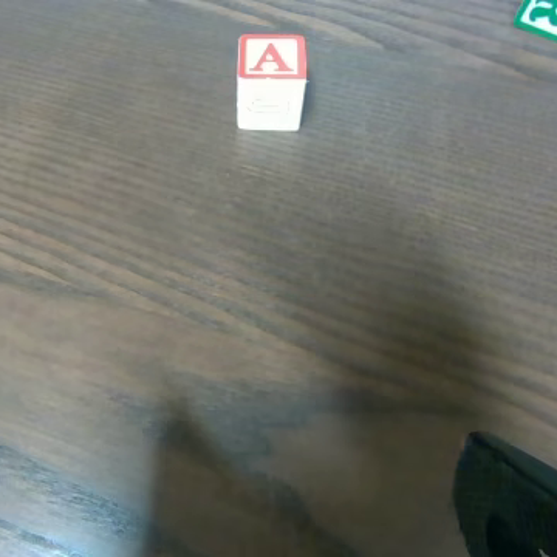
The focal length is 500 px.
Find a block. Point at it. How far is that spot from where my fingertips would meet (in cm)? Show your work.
Where the fingertips would meet: at (214, 457), depth ≈ 9.5 cm
Block: at (269, 53), depth ≈ 22.2 cm
Ahead = object depth - fingertip depth = 22.2 - 9.5 = 12.7 cm
Right of the fingertips ≈ 2.3 cm
Down from the fingertips ≈ -13.4 cm
Total distance = √(ahead² + right² + down²) = √(12.7² + 2.3² + (-13.4)²) = 18.6 cm
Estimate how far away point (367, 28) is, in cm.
27.4
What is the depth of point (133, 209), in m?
0.222
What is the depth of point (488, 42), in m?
0.267
